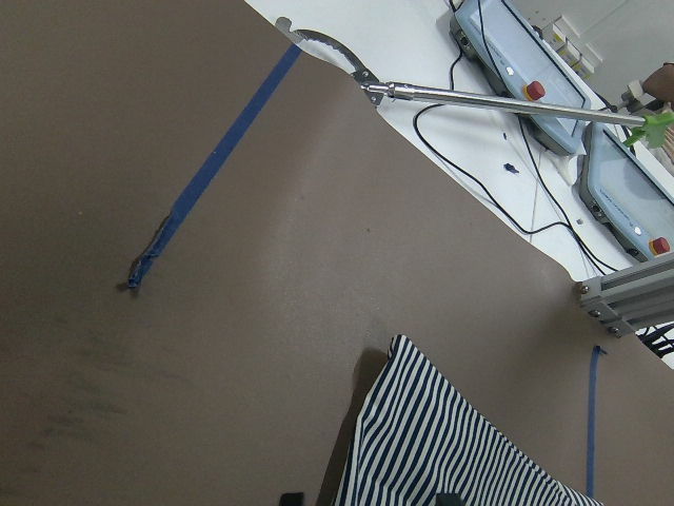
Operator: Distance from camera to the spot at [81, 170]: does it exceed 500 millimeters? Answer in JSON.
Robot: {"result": false}
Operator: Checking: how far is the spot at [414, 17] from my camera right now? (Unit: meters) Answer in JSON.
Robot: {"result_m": 0.74}
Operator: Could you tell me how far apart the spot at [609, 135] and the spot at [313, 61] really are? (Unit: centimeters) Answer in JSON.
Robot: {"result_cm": 73}
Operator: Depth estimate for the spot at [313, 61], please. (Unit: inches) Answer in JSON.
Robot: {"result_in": 16}
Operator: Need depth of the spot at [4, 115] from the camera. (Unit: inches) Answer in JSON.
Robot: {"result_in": 10}
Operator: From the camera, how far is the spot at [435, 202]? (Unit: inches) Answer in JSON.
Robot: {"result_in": 17}
